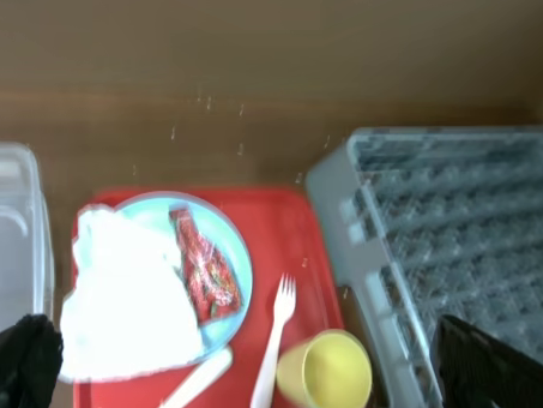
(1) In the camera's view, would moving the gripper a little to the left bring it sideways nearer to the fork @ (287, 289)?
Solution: No
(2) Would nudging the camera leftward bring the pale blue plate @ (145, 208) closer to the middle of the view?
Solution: Yes
